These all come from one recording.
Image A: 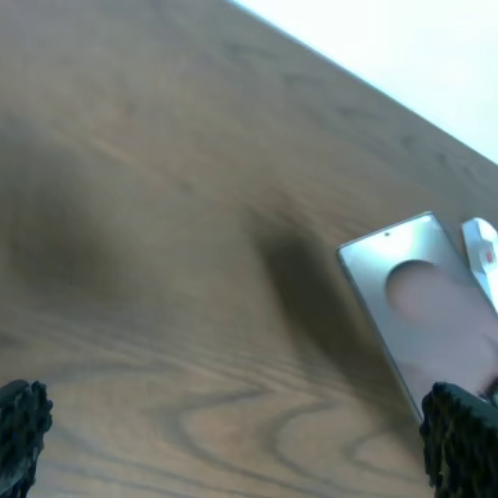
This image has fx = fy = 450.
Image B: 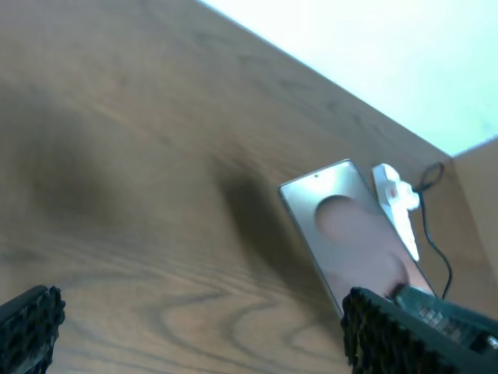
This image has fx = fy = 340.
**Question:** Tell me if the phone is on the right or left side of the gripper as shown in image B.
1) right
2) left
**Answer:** 1

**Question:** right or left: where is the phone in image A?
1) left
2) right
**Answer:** 2

